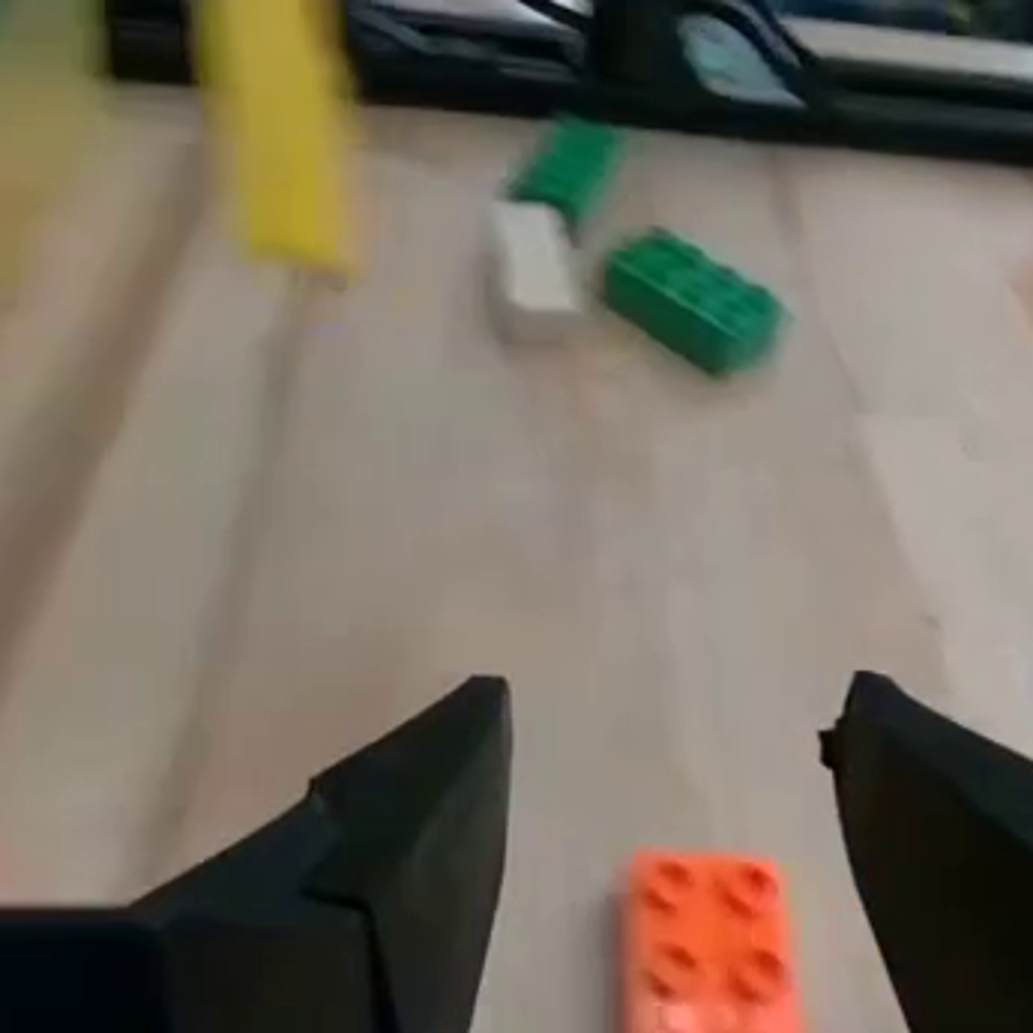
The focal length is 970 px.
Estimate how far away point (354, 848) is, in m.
0.065
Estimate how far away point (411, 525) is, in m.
0.274
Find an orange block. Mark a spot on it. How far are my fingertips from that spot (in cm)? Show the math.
Where the fingertips would meet: pixel (683, 709), depth ≈ 10.9 cm
Orange block: pixel (714, 959), depth ≈ 18.1 cm
Forward = object depth − fingertip depth = 18.1 − 10.9 = 7.2 cm
Right of the fingertips ≈ 1.3 cm
Down from the fingertips ≈ 5.9 cm
Distance = √(forward² + right² + down²) = √(7.2² + 1.3² + 5.9²) = 9.4 cm
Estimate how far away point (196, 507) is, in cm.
26.9
